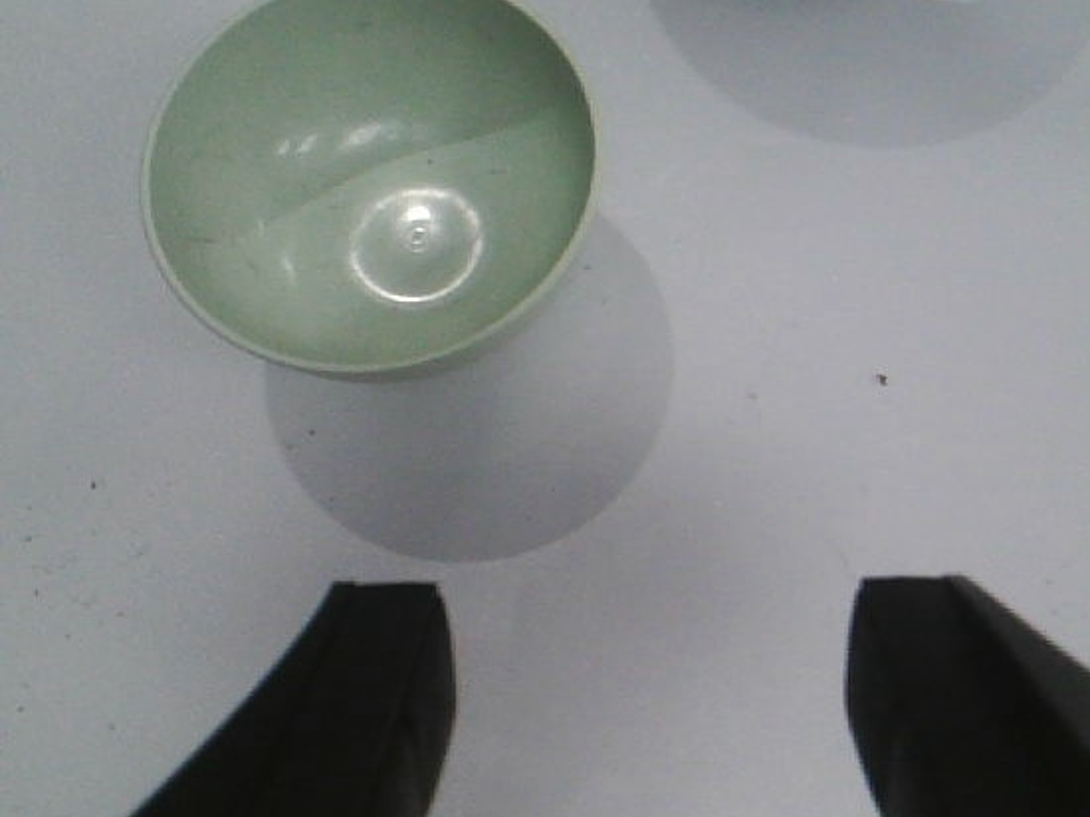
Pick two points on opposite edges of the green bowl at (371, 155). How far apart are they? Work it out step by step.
True span ≈ 13.2 cm
Opposite edges: (143, 186), (594, 158)
Apparent span = sqrt((594 - 143)^2 + (186 - 158)^2) = 452 px
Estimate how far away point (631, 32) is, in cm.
36.7
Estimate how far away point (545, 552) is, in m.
0.307
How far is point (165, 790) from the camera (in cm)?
7.9
